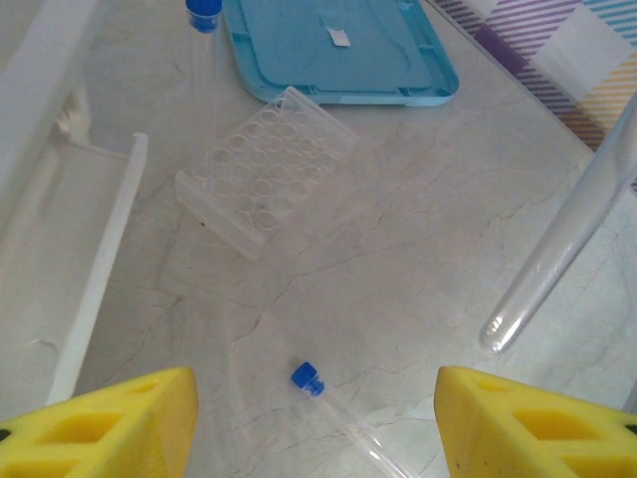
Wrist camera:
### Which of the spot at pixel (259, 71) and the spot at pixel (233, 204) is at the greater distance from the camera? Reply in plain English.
My answer is the spot at pixel (259, 71).

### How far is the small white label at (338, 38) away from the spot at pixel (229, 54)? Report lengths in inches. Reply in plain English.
They're about 4.9 inches apart.

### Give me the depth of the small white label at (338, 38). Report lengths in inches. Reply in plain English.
Somewhere near 16.6 inches.

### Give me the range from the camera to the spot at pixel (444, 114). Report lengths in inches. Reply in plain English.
About 16.7 inches.

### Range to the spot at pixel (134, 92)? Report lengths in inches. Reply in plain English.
It's about 12.8 inches away.

